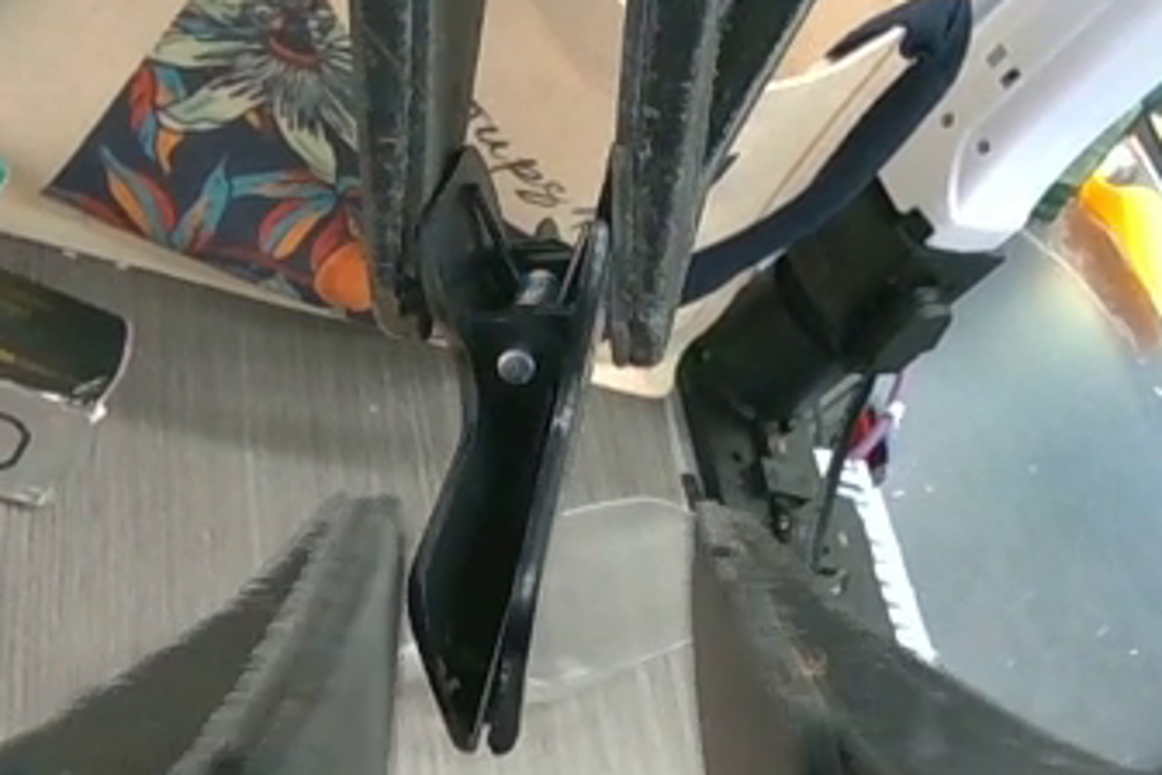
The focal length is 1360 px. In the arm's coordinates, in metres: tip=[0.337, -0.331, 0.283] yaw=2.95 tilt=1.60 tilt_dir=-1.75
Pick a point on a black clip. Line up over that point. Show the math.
Black clip: at (513, 299)
Going straight down, the gripper lands at: (542, 523)
Offset right in the picture ≈ -0.009 m
Offset up in the picture ≈ 0.023 m
Picture right, in the arm's axes = (cos(yaw), sin(yaw)) = (cos(2.95), sin(2.95)) = (-0.982, 0.190)
Picture up, in the arm's axes = (-sin(yaw), cos(yaw)) = (-0.190, -0.982)
Move = offset right × picture right + offset up × picture up = -0.009 × (-0.982, 0.190) + 0.023 × (-0.190, -0.982) = (0.004, -0.024) m
Target = tip + move = (0.337, -0.331) + (0.004, -0.024) = (0.341, -0.355) m
Distance to move = √(0.004² + (-0.024)²) = 0.024 m
Lined up before moving (within 0.02 m)? 0.024 ≥ 0.02, so no
